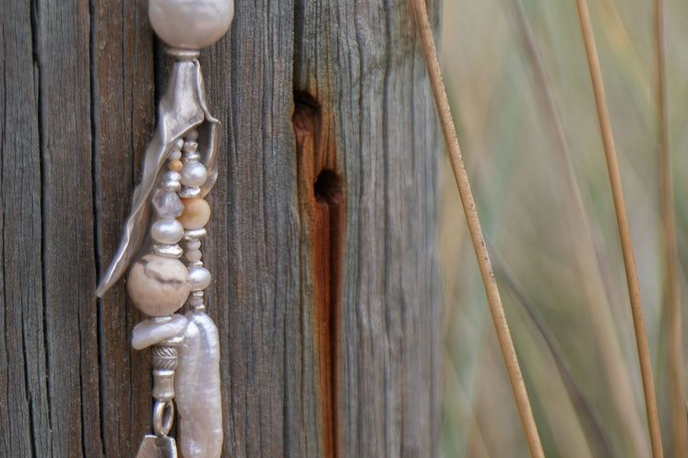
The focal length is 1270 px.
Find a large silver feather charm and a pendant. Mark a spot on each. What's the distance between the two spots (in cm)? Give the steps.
Large silver feather charm: pixel (157, 155), depth ≈ 16.6 cm
Pendant: pixel (186, 408), depth ≈ 17.4 cm
Difference in the image plane ≈ 3.5 cm
Depth difference = 17.4 − 16.6 = 0.8 cm
Straight-line distance = √(difference in the image plane² + depth difference²) = √(3.5² + 0.8²) = 3.6 cm
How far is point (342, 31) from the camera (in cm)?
18.1
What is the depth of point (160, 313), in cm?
17.0
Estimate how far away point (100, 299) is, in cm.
17.4
